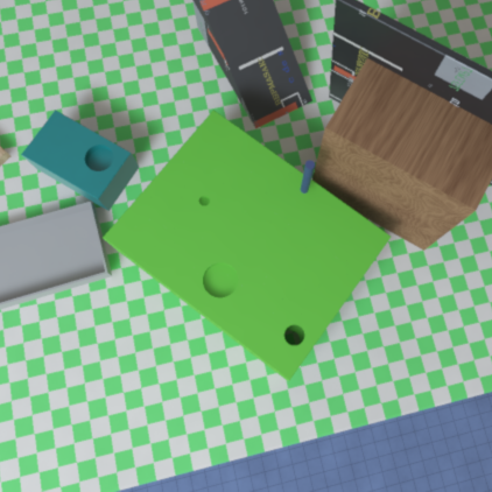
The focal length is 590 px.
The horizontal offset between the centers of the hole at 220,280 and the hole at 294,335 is 66 mm.
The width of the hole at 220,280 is 26 mm.
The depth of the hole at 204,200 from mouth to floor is 4 mm.
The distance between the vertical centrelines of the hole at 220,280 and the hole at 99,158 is 143 mm.
